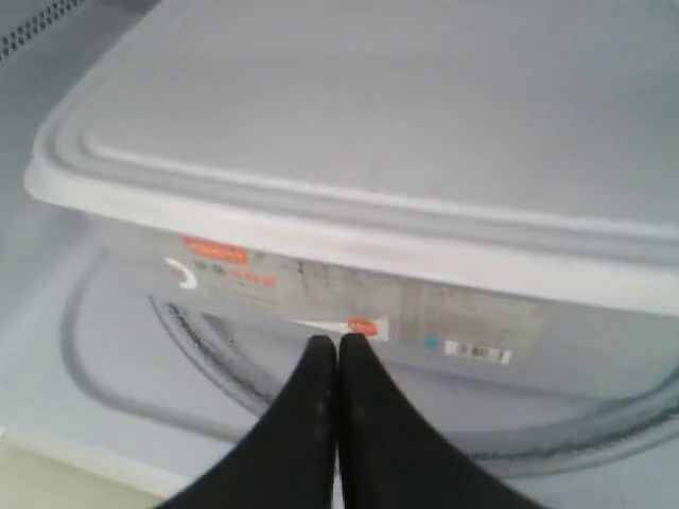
Prompt: Camera-to-spot at (x=19, y=36) range?
Options: 21.2 cm | 52.3 cm | 13.5 cm | 33.3 cm
Response: 21.2 cm

Prompt: Work out how far the spot at (x=109, y=459) is from the camera's viewpoint.
Options: 15.3 cm | 30.4 cm | 7.7 cm | 60.2 cm
Response: 15.3 cm

Prompt: Give me the depth of the spot at (x=119, y=366).
Options: 32.7 cm | 9.1 cm | 17.2 cm
Response: 17.2 cm

Prompt: From this vantage point, how far off is the spot at (x=178, y=427)?
Options: 10.9 cm | 31.0 cm | 15.5 cm | 21.9 cm
Response: 15.5 cm

Prompt: Depth estimate for the spot at (x=39, y=277), please.
Options: 33.2 cm | 20.0 cm
Response: 20.0 cm

Prompt: Measured from the camera, is the spot at (x=251, y=464) farther than the spot at (x=137, y=403)?
Options: No | Yes
Response: No

Prompt: How far is the spot at (x=109, y=459) to the spot at (x=137, y=403), in cm?
Response: 1.7 cm.

